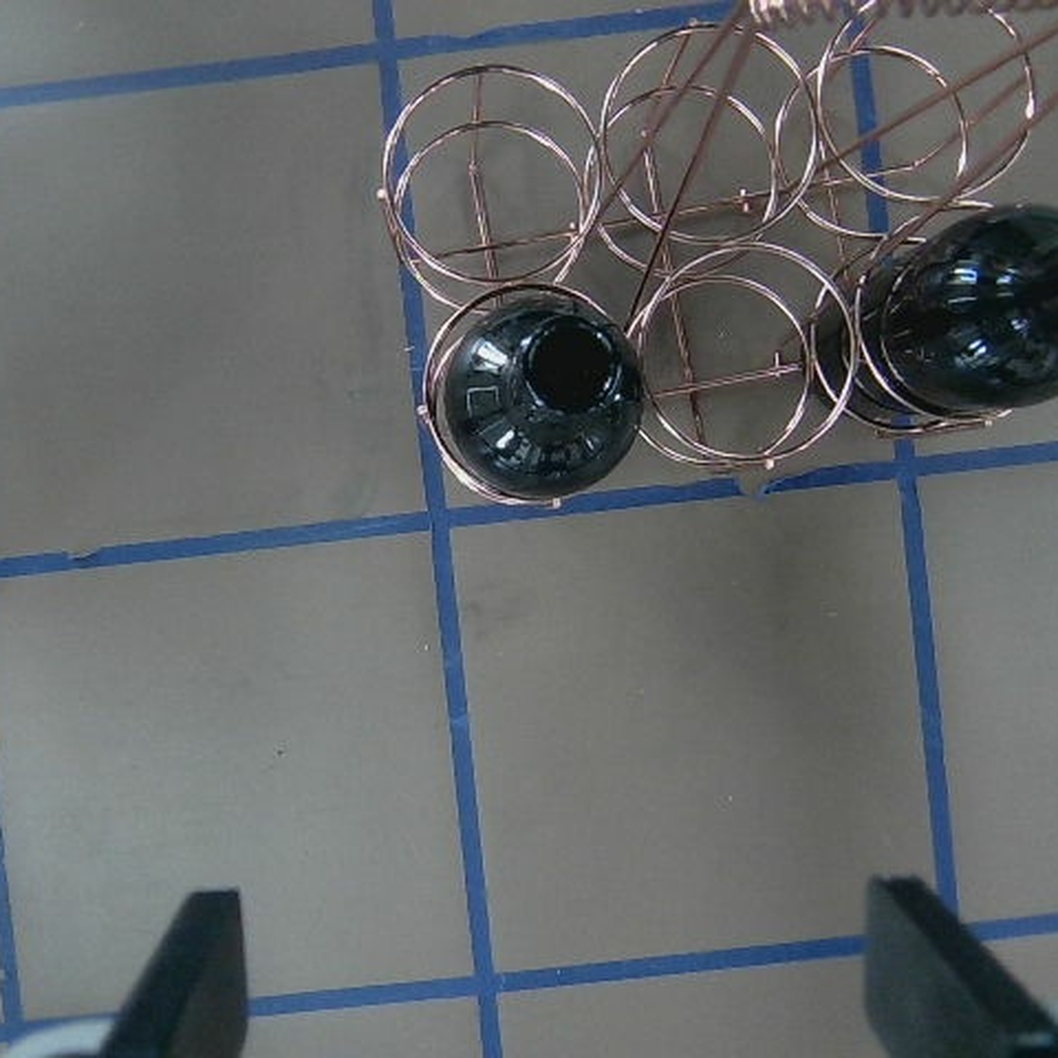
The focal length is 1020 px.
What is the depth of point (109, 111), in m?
0.517
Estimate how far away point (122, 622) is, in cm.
52.1
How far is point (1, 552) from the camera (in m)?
0.522
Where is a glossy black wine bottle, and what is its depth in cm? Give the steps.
Pixel: (999, 314)
Opposite edges: (1007, 208), (1019, 406)
Span in the image = √((1019 - 1007)² + (406 - 208)²) = 198 px
Actual span ≈ 6.9 cm
Distance from the camera = focal length × actual span / span in the image = 1020 × 6.9 / 198 = 35.5 cm
